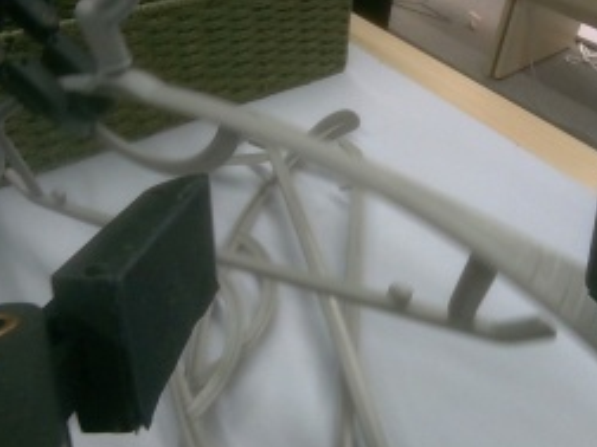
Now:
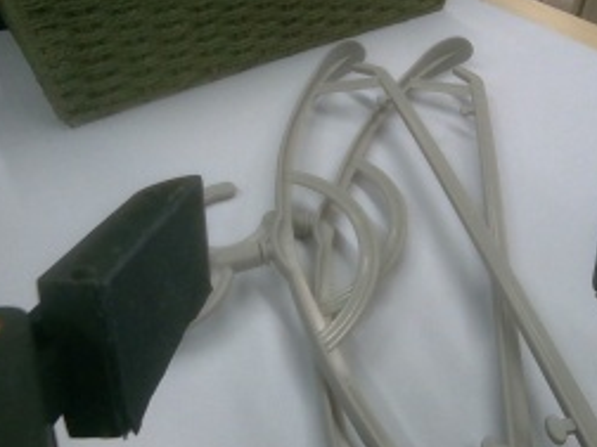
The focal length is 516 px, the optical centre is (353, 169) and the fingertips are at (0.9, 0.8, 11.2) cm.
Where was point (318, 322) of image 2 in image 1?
[187, 397]
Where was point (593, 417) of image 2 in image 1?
out of view
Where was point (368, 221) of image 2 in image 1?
[243, 291]
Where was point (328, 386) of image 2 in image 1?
out of view
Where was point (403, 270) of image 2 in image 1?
[270, 340]
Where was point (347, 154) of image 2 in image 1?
[233, 228]
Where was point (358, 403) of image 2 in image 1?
out of view
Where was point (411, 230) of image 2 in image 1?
[280, 301]
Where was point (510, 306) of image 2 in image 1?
[351, 372]
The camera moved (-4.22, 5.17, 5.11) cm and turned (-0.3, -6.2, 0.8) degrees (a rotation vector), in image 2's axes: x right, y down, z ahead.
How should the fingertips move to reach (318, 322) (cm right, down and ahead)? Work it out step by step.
In image 1: (187, 397)
Lens distortion: small
Corrected for the turn = (187, 397) rotated by (0.3, 6.2, -0.8) degrees = (250, 389)
Parallax in x = 250 - 318 = -68 px
Pixels from centre = 250 - 353 = -103 px
Depth = (focal length · move right - pixels from centre · move ahead) / parallax = (516 · (-4.22) - (-103) · 5.11) / (-68) = (-2177.52 - (-526.33)) / (-68) = -1651.19 / (-68) = 24.3 cm
Right of the camera = (x - centre x) · depth / focal length = (318 - 353) · 24.3 / 516 = -1.6 cm
Down from the camera = (y - centre y) · depth / focal length = (322 - 169) · 24.3 / 516 = 7.2 cm
From the fingertips = (right, down, depth) - fingertips = (-1.6, 7.2, 24.3) - (0.9, 0.8, 11.2) = (-2.5, 6.4, 13.1) cm
Between the fingers? no
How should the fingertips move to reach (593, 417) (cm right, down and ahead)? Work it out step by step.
In image 1: out of view, so can't triangulate
Estimated depth ≈ 20.5 cm
Right of the camera ≈ 9.6 cm
Down from the camera ≈ 10.0 cm
From the fingertips = (right, down, depth) - fingertips = (9.6, 10.0, 20.5) - (0.9, 0.8, 11.2) = (8.7, 9.2, 9.3) cm
Between the fingers? no
